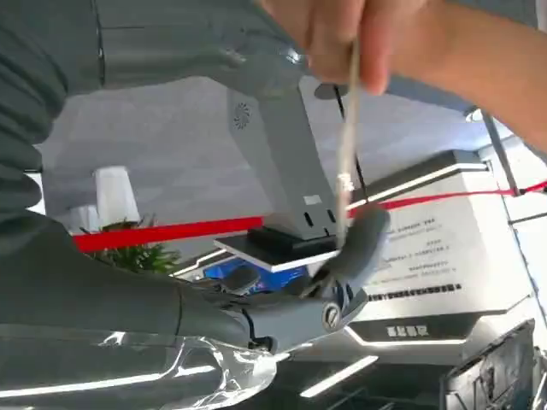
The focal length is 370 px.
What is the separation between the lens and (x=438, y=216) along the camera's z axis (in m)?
5.12

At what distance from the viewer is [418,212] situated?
5319 mm

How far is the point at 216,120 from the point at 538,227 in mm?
5183

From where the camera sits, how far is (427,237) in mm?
5230

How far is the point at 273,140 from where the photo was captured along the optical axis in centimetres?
116.6

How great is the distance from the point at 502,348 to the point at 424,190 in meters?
3.10

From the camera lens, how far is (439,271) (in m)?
5.12

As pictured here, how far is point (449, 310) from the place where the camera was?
5028mm

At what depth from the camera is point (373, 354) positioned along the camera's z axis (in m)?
5.94

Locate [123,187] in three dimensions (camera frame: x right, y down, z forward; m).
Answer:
(-1.110, -0.130, 2.786)

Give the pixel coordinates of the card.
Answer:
(344, 154)

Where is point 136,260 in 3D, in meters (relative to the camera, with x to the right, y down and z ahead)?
(-1.004, 0.406, 2.750)

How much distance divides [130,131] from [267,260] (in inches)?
67.12

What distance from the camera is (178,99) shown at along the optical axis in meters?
2.08

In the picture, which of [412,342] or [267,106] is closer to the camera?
[267,106]

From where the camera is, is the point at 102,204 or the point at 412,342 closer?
the point at 102,204

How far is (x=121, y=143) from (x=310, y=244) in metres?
1.83

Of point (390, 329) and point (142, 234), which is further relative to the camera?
point (390, 329)
